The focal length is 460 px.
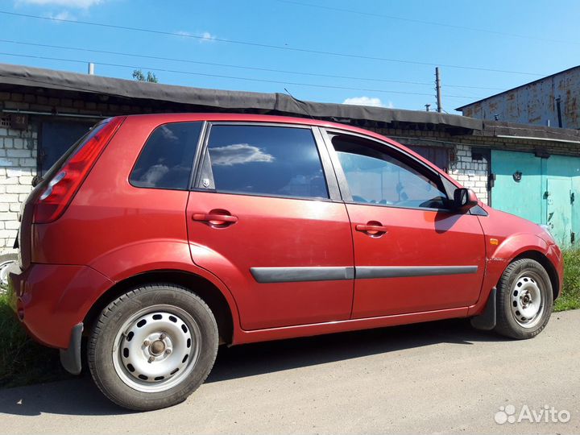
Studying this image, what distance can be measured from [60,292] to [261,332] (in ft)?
4.04

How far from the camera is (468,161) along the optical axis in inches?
392

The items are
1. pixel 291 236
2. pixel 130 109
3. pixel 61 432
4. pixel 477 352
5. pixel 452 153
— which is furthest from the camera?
pixel 452 153

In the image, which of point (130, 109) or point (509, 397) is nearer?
point (509, 397)

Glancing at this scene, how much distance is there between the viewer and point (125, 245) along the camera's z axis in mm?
2646

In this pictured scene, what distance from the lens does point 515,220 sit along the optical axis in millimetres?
4176

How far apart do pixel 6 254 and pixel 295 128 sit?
4759mm

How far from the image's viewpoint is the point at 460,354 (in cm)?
380

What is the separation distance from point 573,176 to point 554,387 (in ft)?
34.0

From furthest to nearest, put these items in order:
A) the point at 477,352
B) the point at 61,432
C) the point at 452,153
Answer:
the point at 452,153 → the point at 477,352 → the point at 61,432

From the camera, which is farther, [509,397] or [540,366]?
[540,366]

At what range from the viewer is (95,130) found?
9.69ft

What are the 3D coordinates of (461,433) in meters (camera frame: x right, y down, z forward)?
(0.94, 1.18, 2.51)

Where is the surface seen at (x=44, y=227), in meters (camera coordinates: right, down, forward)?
(-1.36, 0.06, 2.56)

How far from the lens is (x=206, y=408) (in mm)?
2832

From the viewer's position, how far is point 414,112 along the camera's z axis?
28.0 feet

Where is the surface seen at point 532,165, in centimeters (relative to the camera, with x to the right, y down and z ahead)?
(573, -123, 1091)

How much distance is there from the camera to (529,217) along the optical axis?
427 inches

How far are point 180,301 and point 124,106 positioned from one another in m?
4.99

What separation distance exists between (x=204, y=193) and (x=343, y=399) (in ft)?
5.17

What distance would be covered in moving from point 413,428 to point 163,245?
5.77 feet

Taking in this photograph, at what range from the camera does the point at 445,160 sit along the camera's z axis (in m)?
9.61

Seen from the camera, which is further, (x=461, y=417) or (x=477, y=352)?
(x=477, y=352)
